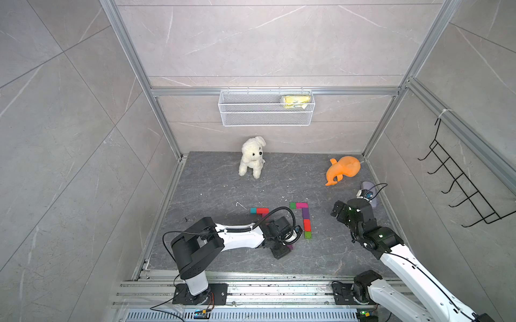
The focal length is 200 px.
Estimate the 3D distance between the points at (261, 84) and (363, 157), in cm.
79.4
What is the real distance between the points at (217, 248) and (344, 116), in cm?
94.9
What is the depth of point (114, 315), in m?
0.713
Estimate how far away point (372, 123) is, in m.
1.101
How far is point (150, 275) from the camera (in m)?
0.822
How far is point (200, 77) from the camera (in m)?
0.905
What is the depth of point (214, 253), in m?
0.454
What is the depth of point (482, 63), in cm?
60.8
